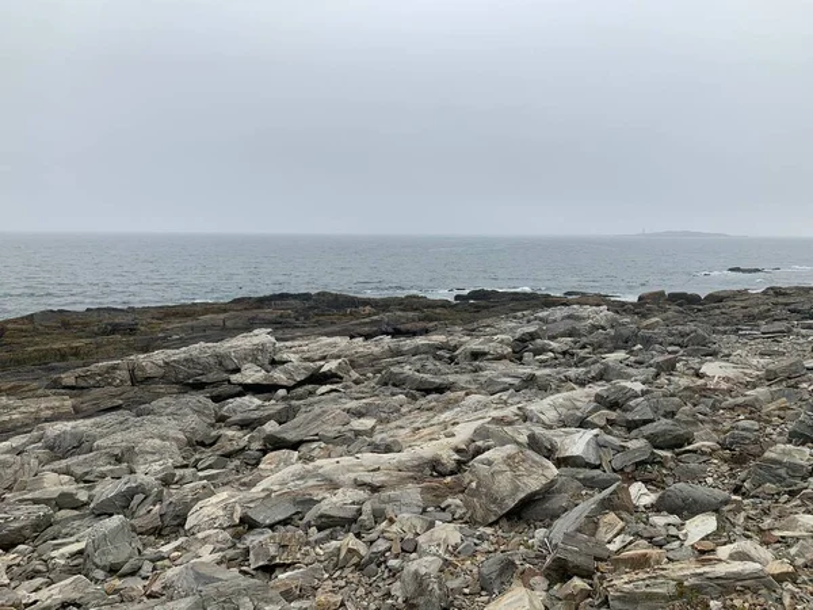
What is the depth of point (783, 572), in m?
5.879
